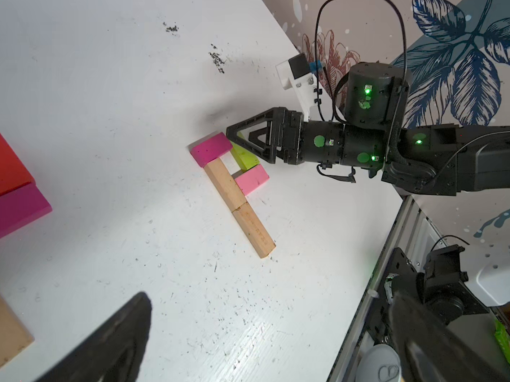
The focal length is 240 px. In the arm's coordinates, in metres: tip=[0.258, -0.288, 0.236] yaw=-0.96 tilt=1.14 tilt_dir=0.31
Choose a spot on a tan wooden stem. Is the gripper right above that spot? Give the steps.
Tan wooden stem: pixel (240, 203)
Where the gripper would land: (153, 322)
Gap right in the picture ≈ 0.082 m
Gap up in the picture ≈ 0.139 m
Picture right, in the arm's axes = (cos(yaw), sin(yaw)) = (cos(-0.96), sin(-0.96)) = (0.574, -0.819)
Picture up, in the arm's axes = (-sin(yaw), cos(yaw)) = (0.819, 0.574)
Move = gap right × picture right + gap up × picture up = 0.082 × (0.574, -0.819) + 0.139 × (0.819, 0.574) = (0.161, 0.013) m
Target = tip + move = (0.258, -0.288) + (0.161, 0.013) = (0.419, -0.275) m
Length of the move = √(0.161² + 0.013²) = 0.162 m
Lined up (within 0.02 m)? 0.162 ≥ 0.02, so no
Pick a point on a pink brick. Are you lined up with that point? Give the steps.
Pink brick: pixel (251, 178)
Where the gripper would land: (153, 322)
Gap right in the picture ≈ 0.098 m
Gap up in the picture ≈ 0.184 m
Picture right, in the arm's axes = (cos(yaw), sin(yaw)) = (cos(-0.96), sin(-0.96)) = (0.574, -0.819)
Picture up, in the arm's axes = (-sin(yaw), cos(yaw)) = (0.819, 0.574)
Move = gap right × picture right + gap up × picture up = 0.098 × (0.574, -0.819) + 0.184 × (0.819, 0.574) = (0.207, 0.025) m
Target = tip + move = (0.258, -0.288) + (0.207, 0.025) = (0.465, -0.263) m
Length of the move = √(0.207² + 0.025²) = 0.209 m
Lined up (within 0.02 m)? 0.209 ≥ 0.02, so no
